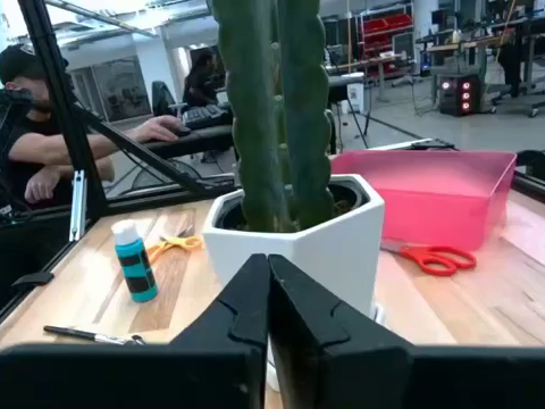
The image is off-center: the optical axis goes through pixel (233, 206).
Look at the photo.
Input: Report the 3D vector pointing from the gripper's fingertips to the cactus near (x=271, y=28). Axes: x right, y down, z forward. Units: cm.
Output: (1.4, -12.8, 11.8)
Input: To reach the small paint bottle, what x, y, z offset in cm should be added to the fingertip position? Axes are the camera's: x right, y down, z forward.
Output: (-13.0, 3.2, 32.5)
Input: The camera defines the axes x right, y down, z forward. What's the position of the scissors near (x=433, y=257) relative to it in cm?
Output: (22.7, 5.8, 41.5)
